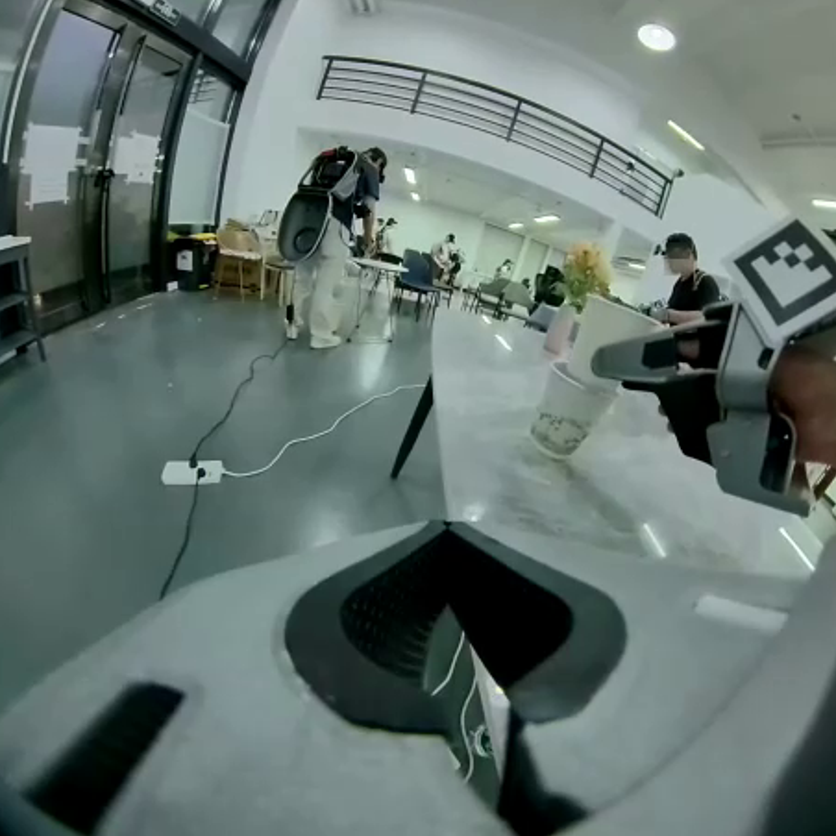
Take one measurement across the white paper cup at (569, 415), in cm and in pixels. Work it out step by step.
True size: about 5.7 cm
Edge pixels: (541, 401), (592, 427)
Size in pixels = sqrt((592 - 541)^2 + (427 - 401)^2) = 57 px
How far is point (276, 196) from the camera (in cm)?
326.2
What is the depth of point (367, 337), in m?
2.505
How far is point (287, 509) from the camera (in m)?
0.850
